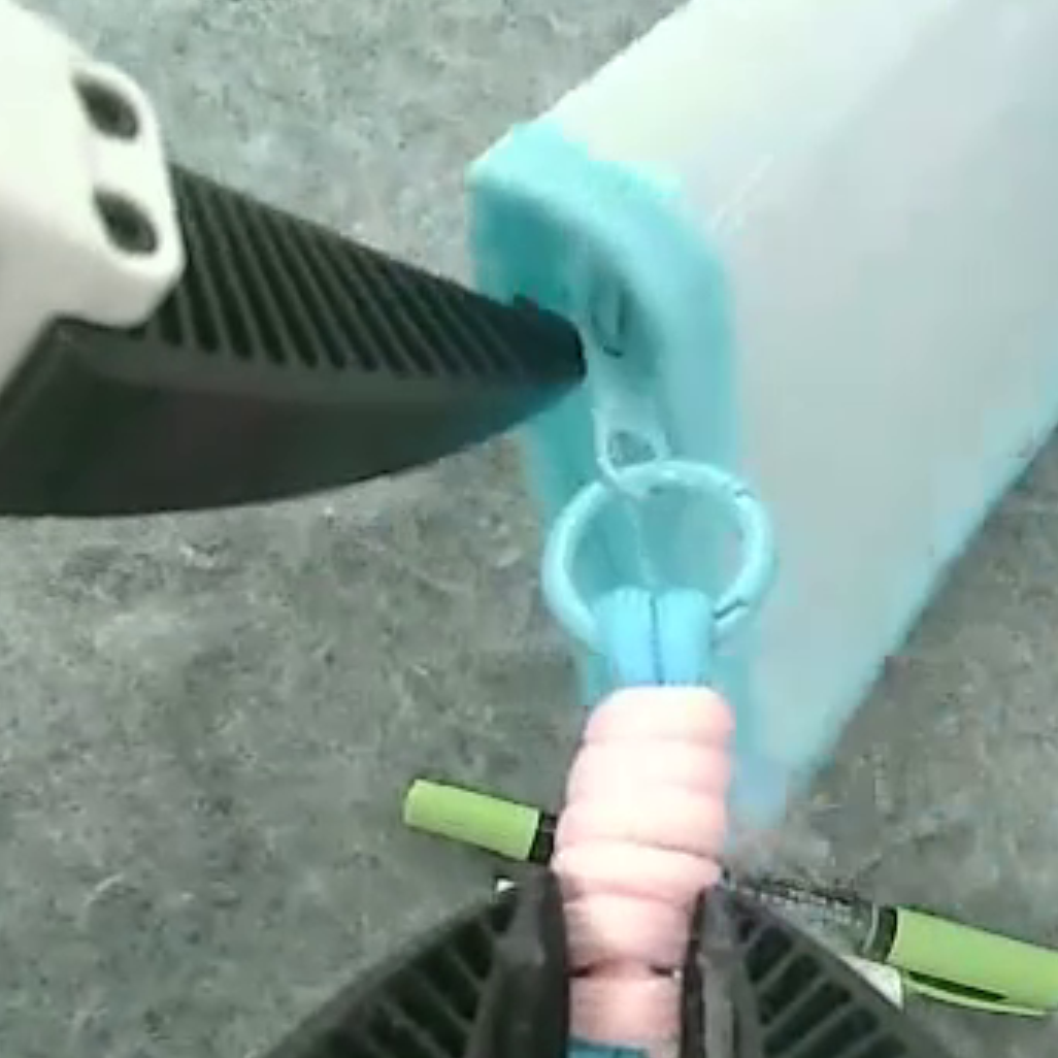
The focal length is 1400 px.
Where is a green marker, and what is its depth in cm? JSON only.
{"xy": [938, 954], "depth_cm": 28.6}
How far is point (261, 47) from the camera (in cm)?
31.6
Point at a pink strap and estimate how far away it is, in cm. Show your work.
Pixel: (641, 815)
Edge pixels: (605, 1040), (667, 690)
Span in pixels = sqrt((667 - 605)**2 + (1040 - 690)**2) = 355 px
True span ~ 3.5 cm
Depth = focal length * true span / span in pixels = 1400 * 3.5 / 355 = 13.8 cm
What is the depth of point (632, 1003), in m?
0.13
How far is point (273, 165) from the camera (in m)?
0.31
